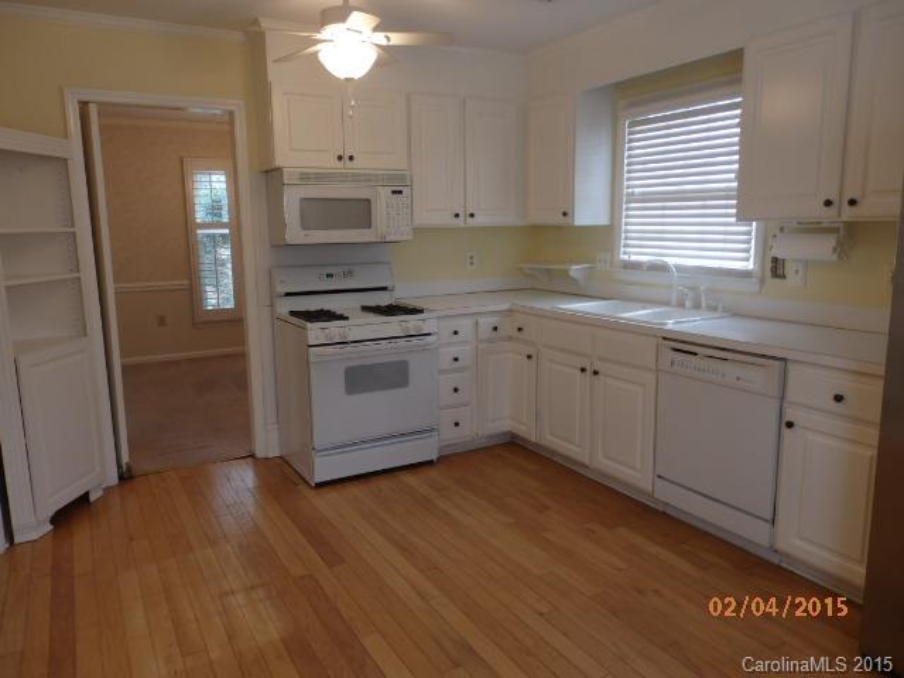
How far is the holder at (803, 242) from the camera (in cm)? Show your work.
Edge pixels: (771, 241), (843, 242)
True size ≈ 31.5 cm
Size in the image = √((843 - 771)² + (242 - 241)²) = 72 px
Focal length ≈ 650 px
Distance = focal length · true size / size in the image = 650 · 31.5 / 72 = 284.4 cm
